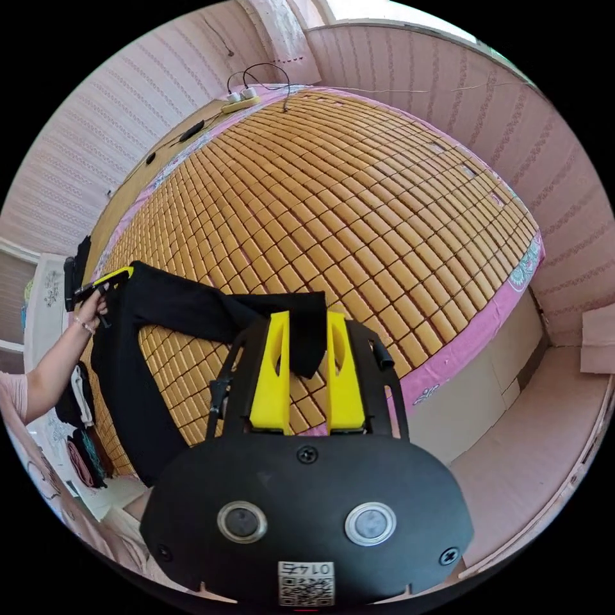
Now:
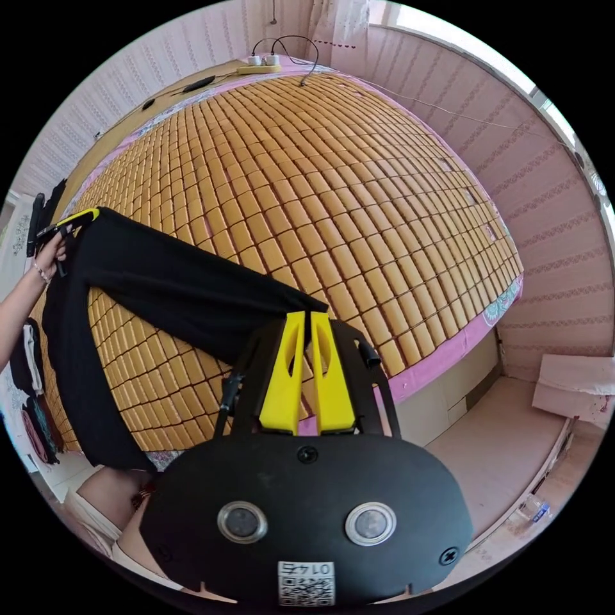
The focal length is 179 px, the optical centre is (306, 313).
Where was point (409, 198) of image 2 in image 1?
[411, 190]
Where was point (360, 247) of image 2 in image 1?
[379, 246]
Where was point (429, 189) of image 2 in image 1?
[428, 176]
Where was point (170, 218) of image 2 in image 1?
[210, 254]
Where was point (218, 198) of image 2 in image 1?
[248, 231]
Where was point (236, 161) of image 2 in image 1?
[253, 195]
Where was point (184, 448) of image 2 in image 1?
hidden
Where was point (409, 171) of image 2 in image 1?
[405, 165]
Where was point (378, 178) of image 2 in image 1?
[379, 180]
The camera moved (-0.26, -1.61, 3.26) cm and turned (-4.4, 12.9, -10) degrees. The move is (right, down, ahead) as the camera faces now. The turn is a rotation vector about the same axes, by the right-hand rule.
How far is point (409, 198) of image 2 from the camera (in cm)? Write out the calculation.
In image 1: (411, 190)
Lens distortion: too large to triangulate
Depth by eye ≈ 22.7 cm
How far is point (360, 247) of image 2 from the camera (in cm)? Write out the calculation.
In image 1: (379, 246)
Lens distortion: too large to triangulate
Depth by eye ≈ 21.7 cm
